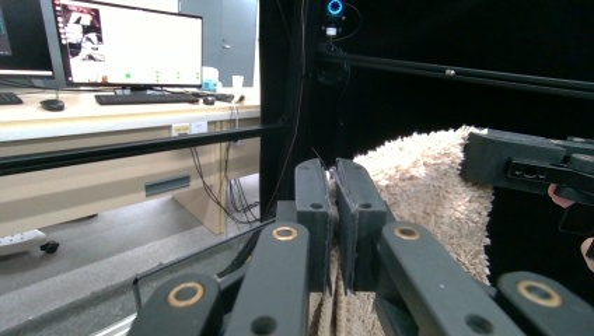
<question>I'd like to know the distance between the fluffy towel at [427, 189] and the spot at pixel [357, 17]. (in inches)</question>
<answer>About 48.2 in, straight-line.</answer>
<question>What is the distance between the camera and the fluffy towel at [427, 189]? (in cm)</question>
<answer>I'd say 15.9 cm.</answer>
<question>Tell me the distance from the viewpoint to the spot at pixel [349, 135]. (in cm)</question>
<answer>Around 140.1 cm.</answer>
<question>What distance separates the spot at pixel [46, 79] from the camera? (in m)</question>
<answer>I'd say 1.302 m.</answer>
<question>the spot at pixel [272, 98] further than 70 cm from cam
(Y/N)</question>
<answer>Y.</answer>
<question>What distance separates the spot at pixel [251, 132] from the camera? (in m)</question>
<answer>1.246 m.</answer>
